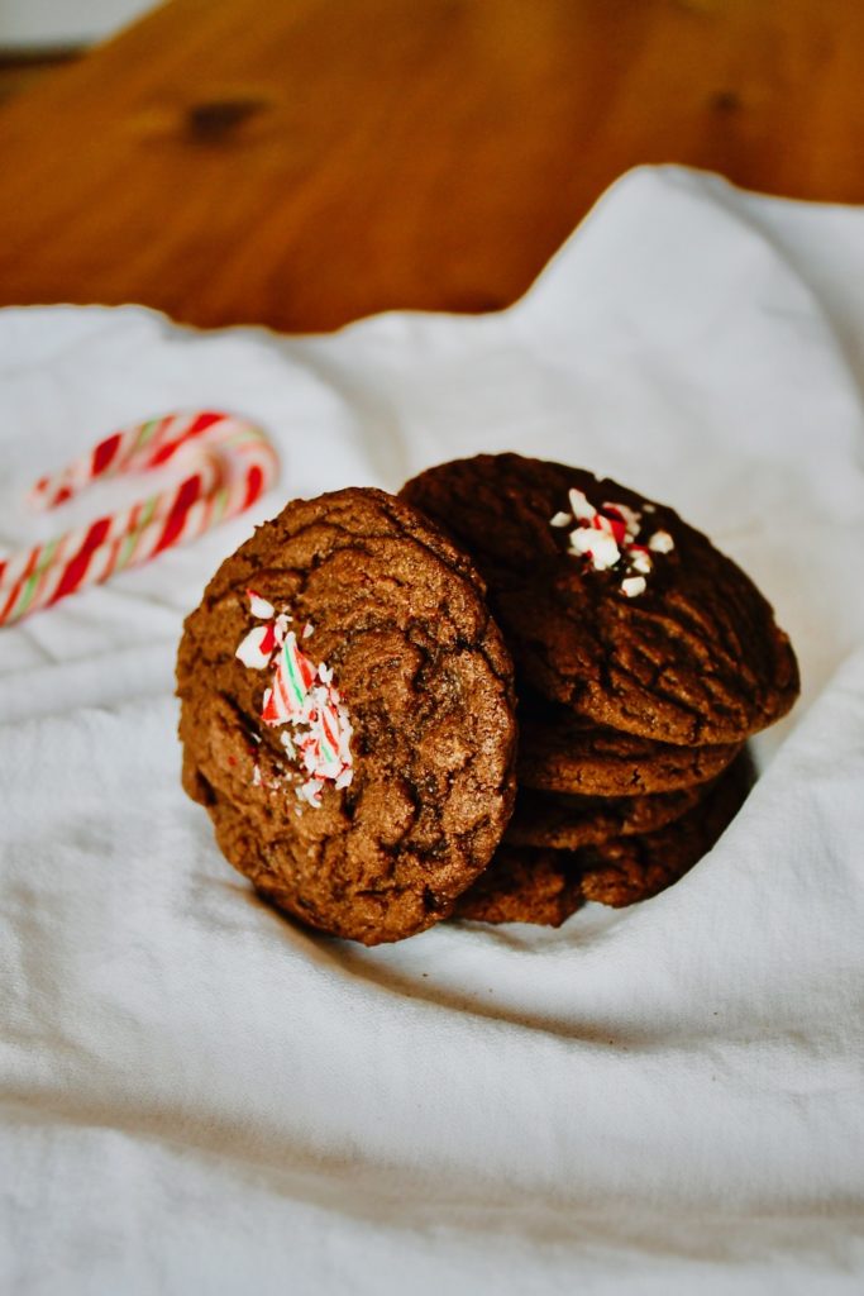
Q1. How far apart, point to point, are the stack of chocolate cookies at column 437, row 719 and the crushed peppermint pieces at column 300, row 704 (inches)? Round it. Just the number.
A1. 1

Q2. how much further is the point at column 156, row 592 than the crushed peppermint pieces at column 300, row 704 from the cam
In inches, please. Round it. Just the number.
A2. 4

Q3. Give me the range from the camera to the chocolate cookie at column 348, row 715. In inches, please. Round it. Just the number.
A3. 12

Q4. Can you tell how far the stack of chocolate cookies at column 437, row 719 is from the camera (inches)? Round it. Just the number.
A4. 12

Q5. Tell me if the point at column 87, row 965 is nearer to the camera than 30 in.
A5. yes

